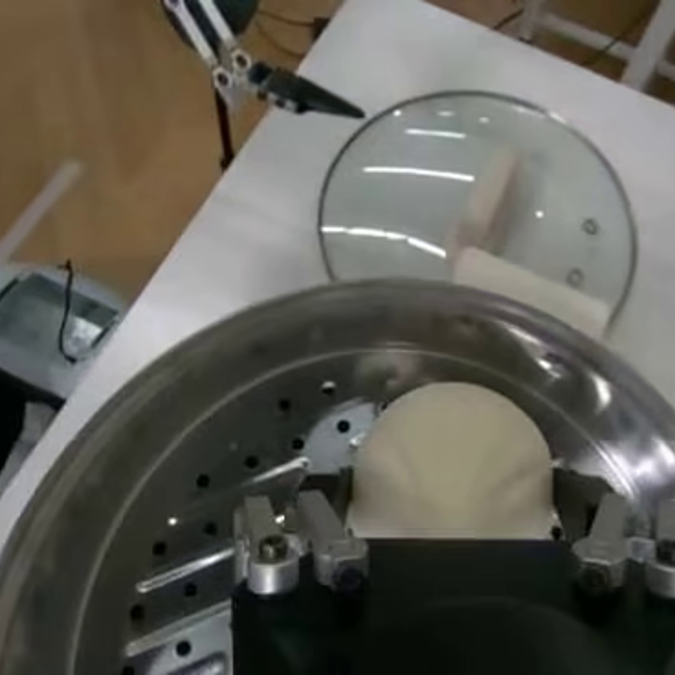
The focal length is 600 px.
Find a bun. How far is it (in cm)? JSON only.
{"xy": [453, 455], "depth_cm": 22.9}
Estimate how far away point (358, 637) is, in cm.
12.6
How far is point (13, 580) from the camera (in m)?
0.215
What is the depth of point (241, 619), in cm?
13.2
